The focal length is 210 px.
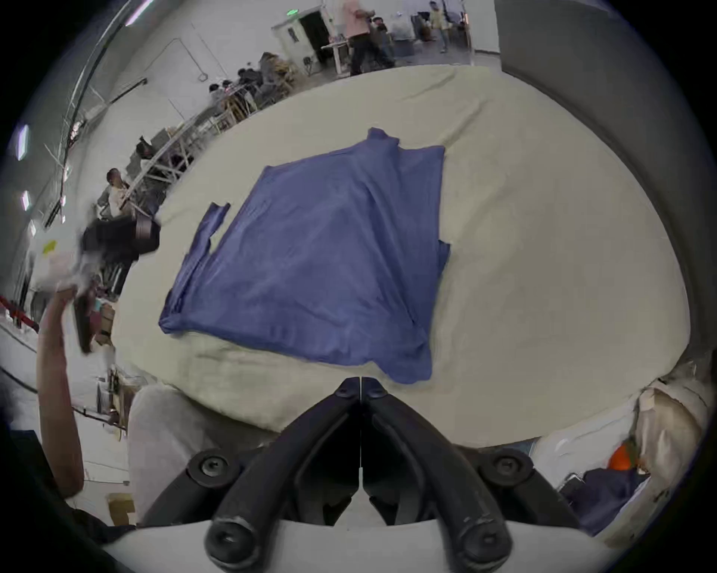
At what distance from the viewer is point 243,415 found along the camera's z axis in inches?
8.67

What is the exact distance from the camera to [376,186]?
295mm

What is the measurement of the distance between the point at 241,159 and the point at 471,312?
0.773 metres

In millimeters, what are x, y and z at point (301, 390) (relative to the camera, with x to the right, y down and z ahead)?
(-66, 119, 220)

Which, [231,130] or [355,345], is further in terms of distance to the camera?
[231,130]

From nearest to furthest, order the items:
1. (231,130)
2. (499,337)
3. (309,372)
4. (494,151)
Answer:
(499,337), (309,372), (494,151), (231,130)

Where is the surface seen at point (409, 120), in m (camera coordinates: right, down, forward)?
(0.117, -0.383, 0.381)

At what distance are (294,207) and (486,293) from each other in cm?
32.2

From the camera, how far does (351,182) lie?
0.318 metres

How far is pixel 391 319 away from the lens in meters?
0.215

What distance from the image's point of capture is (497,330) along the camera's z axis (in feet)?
0.617

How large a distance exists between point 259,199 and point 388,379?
41.0cm

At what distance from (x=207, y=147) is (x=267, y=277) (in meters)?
1.471

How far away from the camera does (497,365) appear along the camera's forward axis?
0.174 metres

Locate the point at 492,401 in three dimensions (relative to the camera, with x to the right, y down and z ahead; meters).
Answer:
(0.132, 0.114, 0.162)

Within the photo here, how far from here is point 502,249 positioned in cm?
21.8

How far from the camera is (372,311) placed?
0.736 ft

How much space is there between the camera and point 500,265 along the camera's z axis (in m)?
0.212

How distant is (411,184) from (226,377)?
0.396 metres

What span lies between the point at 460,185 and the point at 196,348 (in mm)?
501

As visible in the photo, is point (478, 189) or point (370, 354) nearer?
point (370, 354)

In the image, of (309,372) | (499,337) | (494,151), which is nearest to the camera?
(499,337)

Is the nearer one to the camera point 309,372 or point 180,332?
point 309,372
